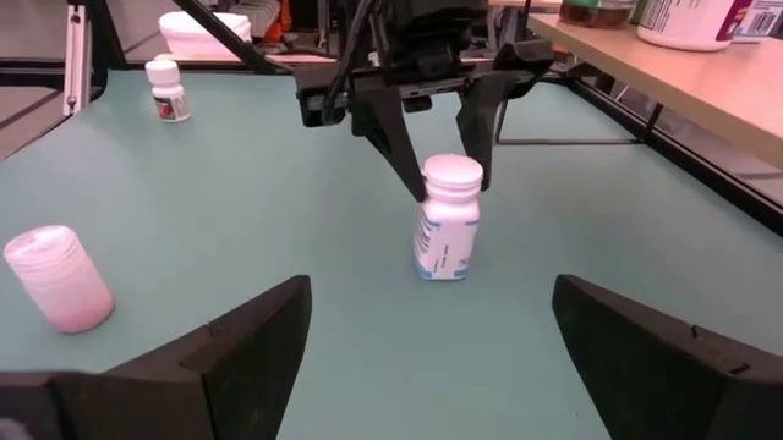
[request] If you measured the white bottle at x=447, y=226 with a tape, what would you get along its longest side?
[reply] about 8.9 centimeters
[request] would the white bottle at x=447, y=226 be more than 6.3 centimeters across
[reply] no
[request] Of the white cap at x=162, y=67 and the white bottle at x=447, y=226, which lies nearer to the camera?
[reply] the white bottle
